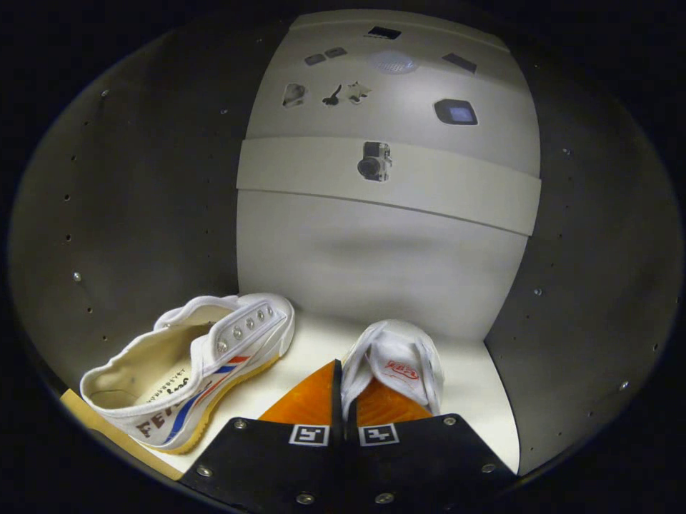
### Estimate how far the cream shelf located at (305, 350) lies from point (229, 205) in the physical scene. Use centimetres. Digits only.
22.0

### quick q: the cream shelf located at (305, 350) under 40 cm from the cam?
Yes.

### How far does the camera sit from point (489, 213)? Use centimetres. Digits only.
21.2

### what's the real distance point (489, 213) to point (250, 350)
Use centimetres. Digits only.
27.0

### Which one's further back, point (250, 350) or point (229, 205)?
point (229, 205)

